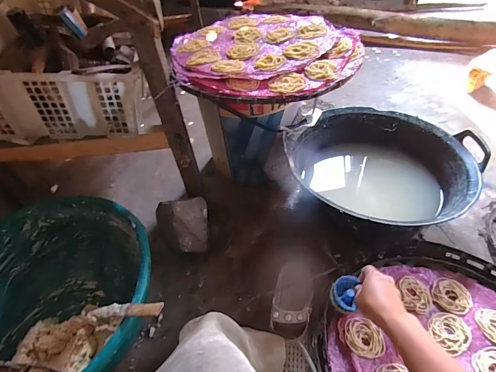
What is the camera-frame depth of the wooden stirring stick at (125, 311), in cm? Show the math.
Edge pixels: (86, 311), (162, 309)
Physical span across the view ≈ 12.7 cm
Apparent span = √((162 − 86)² + (311 − 309)²) = 76 px
Focal length ≈ 310 px
Depth = focal length × physical span ÷ apparent span = 310 × 12.7 ÷ 76 = 51.8 cm
